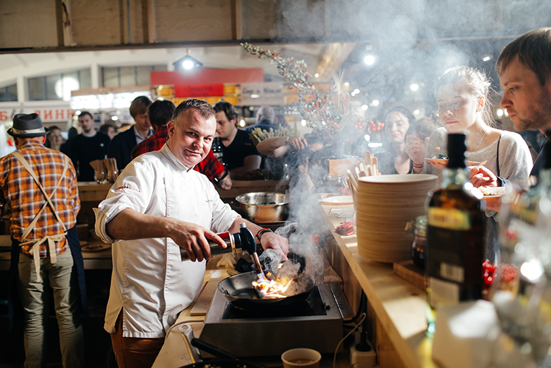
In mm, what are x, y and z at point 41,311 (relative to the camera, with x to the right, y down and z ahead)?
(-2016, 1097, 3219)

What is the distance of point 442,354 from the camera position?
1.94 ft

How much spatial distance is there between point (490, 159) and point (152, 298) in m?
1.90

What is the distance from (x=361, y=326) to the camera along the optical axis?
1441mm

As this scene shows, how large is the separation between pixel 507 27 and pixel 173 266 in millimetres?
3388

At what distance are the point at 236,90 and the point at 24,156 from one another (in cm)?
638

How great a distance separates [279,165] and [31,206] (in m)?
2.11

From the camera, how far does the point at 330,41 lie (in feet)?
11.3

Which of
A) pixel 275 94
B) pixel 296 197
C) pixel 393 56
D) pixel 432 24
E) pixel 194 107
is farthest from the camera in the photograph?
pixel 275 94

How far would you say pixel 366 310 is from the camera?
161 centimetres

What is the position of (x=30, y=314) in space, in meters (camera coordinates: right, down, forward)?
(-2.10, 1.12, 3.21)

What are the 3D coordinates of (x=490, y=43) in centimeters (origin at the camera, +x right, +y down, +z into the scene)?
(215, -140, 374)

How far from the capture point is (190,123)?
197 centimetres

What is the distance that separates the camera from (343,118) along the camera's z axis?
2752mm

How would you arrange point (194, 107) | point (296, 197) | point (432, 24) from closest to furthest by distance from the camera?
1. point (194, 107)
2. point (296, 197)
3. point (432, 24)

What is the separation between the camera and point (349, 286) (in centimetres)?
204

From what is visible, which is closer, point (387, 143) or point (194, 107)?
point (194, 107)

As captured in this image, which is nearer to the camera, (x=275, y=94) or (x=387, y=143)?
(x=387, y=143)

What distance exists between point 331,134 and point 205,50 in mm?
13743

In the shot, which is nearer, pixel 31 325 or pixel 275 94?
pixel 31 325

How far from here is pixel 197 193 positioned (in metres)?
2.15

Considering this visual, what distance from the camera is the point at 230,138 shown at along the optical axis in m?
4.02

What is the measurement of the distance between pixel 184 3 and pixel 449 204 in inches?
145
